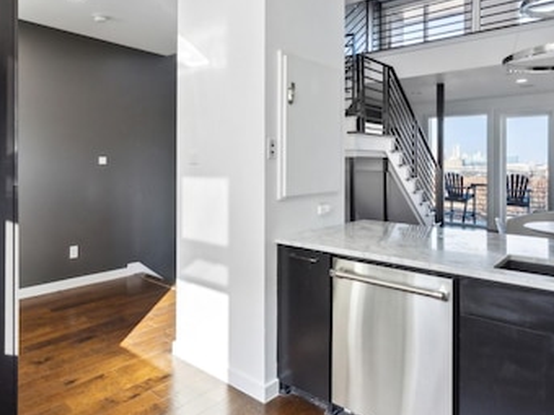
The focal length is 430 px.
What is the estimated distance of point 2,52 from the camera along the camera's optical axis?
1826 millimetres

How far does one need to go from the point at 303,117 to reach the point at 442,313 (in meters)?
1.43

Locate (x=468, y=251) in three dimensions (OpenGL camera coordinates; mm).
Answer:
(960, -208, -2273)

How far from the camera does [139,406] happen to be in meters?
2.53

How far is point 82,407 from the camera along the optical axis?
8.14ft

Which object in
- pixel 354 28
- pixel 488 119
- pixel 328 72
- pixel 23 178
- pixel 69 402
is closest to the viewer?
pixel 69 402

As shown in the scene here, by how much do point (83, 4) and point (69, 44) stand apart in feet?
3.17

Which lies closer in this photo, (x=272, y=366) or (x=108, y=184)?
(x=272, y=366)

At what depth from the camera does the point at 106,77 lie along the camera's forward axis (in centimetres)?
473

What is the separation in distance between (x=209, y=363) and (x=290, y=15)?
2377 millimetres

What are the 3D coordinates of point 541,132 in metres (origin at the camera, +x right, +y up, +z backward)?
(4.79, 1.42, -8.06)

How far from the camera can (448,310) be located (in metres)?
2.04

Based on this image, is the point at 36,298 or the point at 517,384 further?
the point at 36,298

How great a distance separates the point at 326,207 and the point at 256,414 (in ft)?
4.57

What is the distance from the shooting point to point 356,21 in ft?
19.5

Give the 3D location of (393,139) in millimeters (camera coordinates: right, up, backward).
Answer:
(1335, 822, -5014)

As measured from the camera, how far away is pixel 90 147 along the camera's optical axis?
15.3 ft

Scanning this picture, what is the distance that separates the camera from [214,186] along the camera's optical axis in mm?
2854

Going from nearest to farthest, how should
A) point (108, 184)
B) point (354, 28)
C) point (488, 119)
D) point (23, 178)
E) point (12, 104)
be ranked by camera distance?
point (12, 104), point (23, 178), point (108, 184), point (354, 28), point (488, 119)

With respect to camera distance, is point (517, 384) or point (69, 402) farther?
point (69, 402)

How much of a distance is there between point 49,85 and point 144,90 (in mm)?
1163

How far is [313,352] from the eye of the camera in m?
2.56

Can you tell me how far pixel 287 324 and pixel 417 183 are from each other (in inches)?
159
